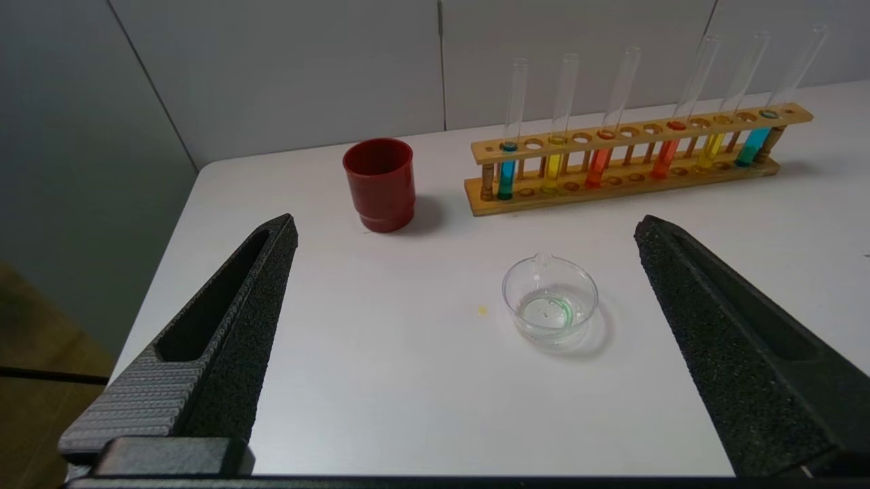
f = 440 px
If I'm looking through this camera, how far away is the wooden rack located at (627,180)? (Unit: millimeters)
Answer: Around 569 millimeters.
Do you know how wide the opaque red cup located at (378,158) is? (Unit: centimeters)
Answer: Just about 7.2 centimeters.
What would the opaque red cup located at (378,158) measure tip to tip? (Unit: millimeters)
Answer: Around 114 millimeters long.
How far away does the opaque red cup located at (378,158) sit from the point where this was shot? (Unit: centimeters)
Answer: Its depth is about 54.7 centimeters.
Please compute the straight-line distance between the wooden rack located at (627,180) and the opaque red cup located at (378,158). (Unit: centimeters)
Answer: That's roughly 32.2 centimeters.
